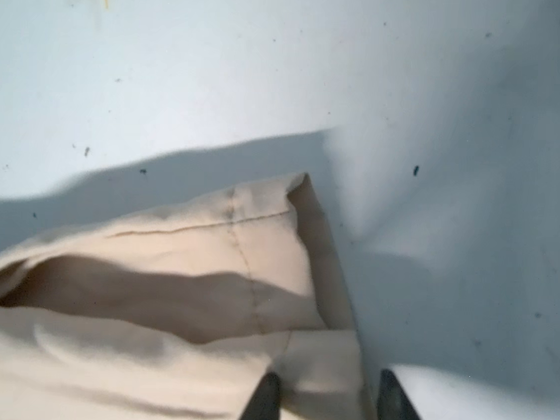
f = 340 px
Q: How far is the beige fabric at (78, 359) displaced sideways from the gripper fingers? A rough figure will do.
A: 8 cm left
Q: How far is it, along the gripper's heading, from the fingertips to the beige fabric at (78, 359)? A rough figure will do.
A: 2 cm
